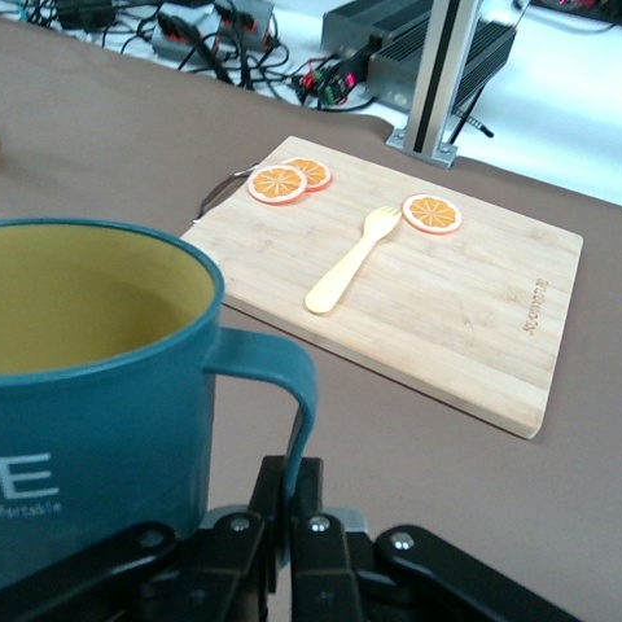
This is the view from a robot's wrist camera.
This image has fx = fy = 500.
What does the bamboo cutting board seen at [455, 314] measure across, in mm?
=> 325 millimeters
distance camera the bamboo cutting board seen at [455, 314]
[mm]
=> 411 millimeters
